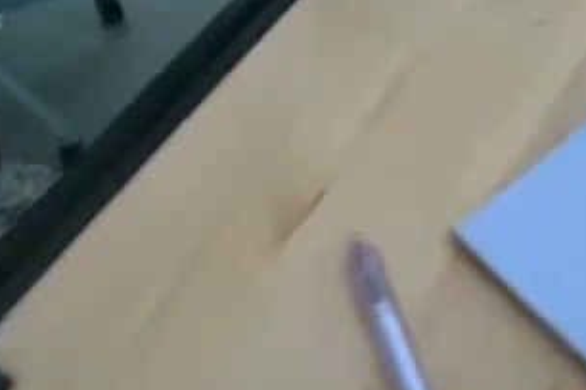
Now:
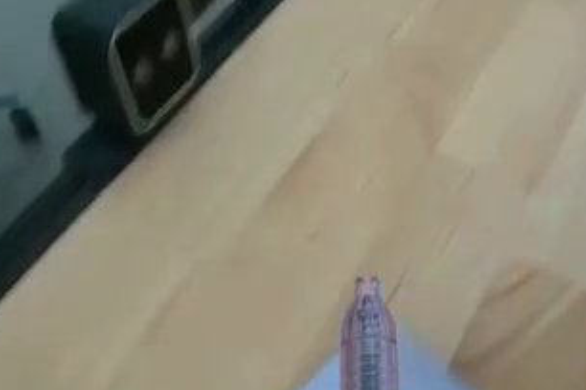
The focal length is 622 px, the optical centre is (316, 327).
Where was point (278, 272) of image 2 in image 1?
[506, 56]
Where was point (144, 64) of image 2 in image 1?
out of view
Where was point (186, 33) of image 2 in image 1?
out of view
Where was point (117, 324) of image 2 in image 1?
[350, 93]
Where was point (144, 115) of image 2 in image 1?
out of view
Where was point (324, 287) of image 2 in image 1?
[554, 73]
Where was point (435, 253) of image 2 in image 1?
out of view
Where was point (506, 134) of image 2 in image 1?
out of view
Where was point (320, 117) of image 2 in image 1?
out of view
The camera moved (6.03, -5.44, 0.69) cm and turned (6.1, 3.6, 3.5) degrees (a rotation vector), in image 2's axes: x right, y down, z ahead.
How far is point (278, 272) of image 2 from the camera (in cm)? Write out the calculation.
Same point in image 1: (506, 56)
Lens distortion: small
Corrected for the turn = (506, 56) rotated by (-6.1, -3.6, -3.5) degrees = (444, 126)
Parallax in x = 444 - 278 = 166 px
Pixels from centre = 444 - 316 = 128 px
Depth = (focal length * move right - pixels from centre * move ahead) / parallax = (622 * 6.03 - 128 * 0.69) / 166 = (3750.66 - 88.32) / 166 = 3662.34 / 166 = 22.1 cm
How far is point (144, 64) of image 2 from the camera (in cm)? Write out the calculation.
Same point in image 1: out of view, so can't triangulate
Estimated depth ~ 22.7 cm
